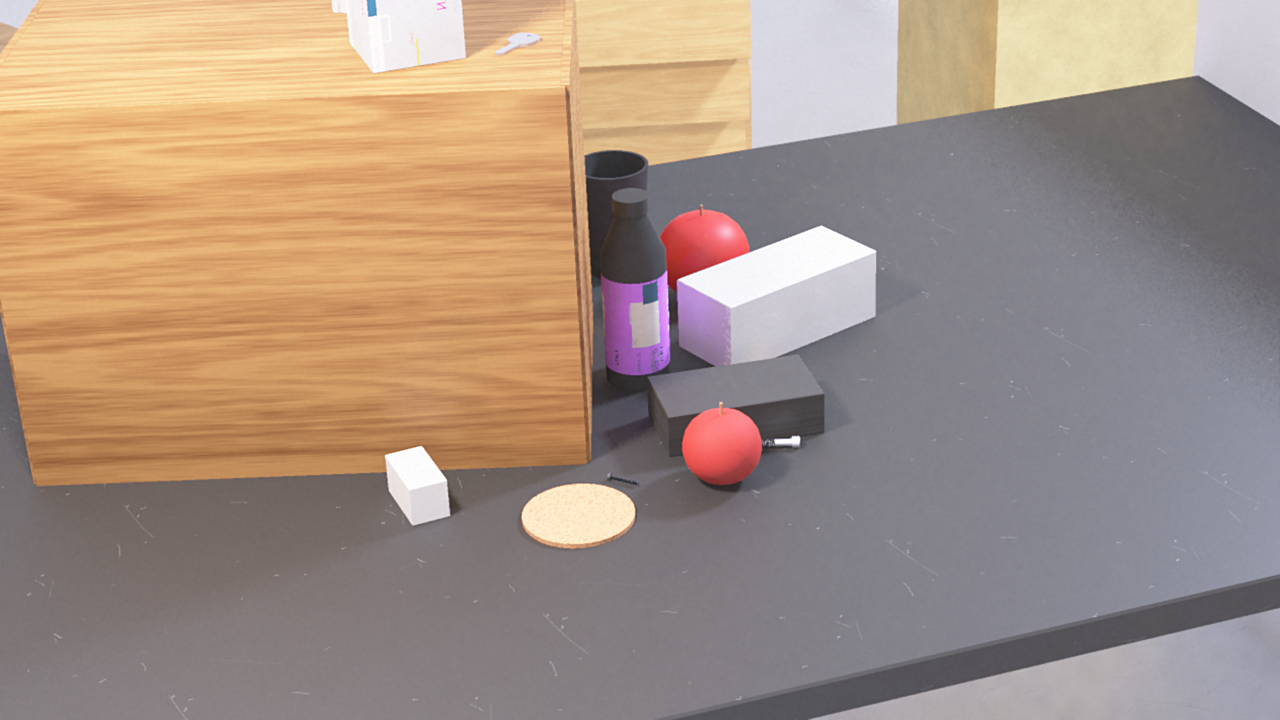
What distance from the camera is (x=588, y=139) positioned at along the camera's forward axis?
10.454 feet

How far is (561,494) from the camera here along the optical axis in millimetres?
1707

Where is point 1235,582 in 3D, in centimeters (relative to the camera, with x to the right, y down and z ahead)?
(42.2, 15.8, 157.2)

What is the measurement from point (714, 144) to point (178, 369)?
1.592m

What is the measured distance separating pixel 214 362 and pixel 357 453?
0.133 metres

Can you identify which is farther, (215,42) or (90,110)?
(215,42)

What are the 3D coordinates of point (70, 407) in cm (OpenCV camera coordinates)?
(-44.3, 3.7, 172.5)

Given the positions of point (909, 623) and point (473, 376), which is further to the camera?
point (473, 376)

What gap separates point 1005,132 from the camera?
2.326 m

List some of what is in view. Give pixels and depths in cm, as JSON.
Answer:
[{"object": "key", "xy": [519, 42], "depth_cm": 168.7}, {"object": "bottle", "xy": [634, 294], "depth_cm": 181.6}]

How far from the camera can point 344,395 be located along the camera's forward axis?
172.3 centimetres

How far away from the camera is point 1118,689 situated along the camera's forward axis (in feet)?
8.089

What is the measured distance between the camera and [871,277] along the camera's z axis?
6.361 ft

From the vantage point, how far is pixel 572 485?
171.8 centimetres

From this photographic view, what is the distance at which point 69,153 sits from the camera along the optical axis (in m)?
1.626

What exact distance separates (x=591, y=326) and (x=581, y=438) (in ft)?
0.667

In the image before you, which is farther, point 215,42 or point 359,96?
point 215,42

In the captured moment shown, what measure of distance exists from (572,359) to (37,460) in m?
0.432
